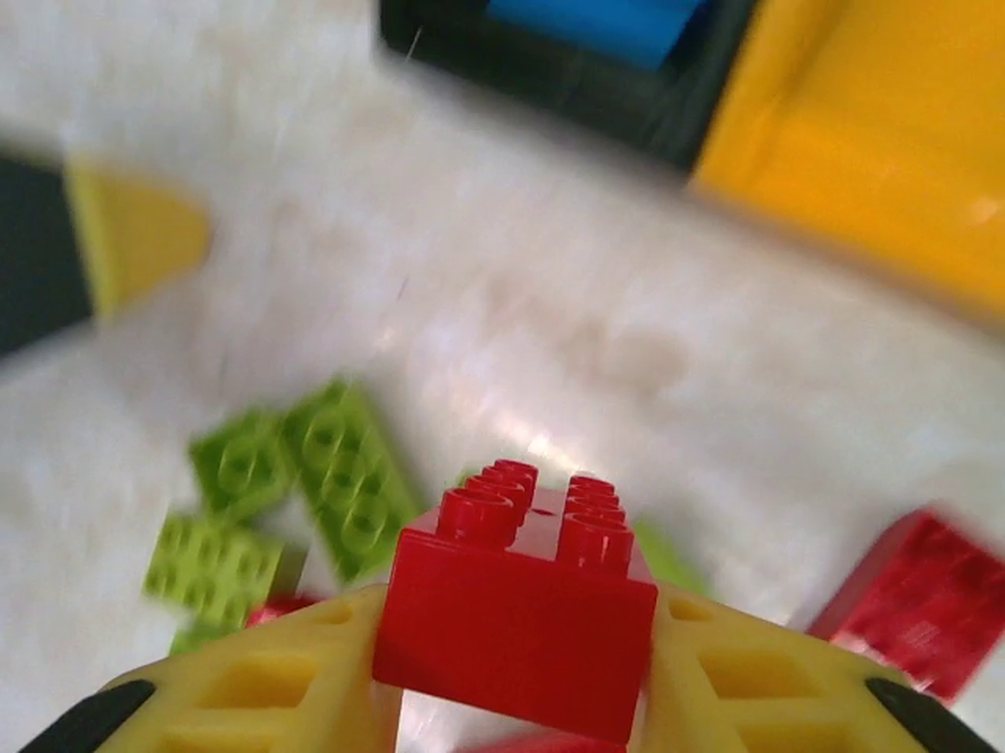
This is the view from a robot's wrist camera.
Jaw opening for the lime green brick at pixel [214, 568]? Answer in a sentence. From the image, the width of the lime green brick at pixel [214, 568] is estimated at 3.3 cm.
What's the camera depth reading for the lime green brick at pixel [214, 568]? Answer in a sentence. In camera coordinates, the lime green brick at pixel [214, 568] has a depth of 21.0 cm.
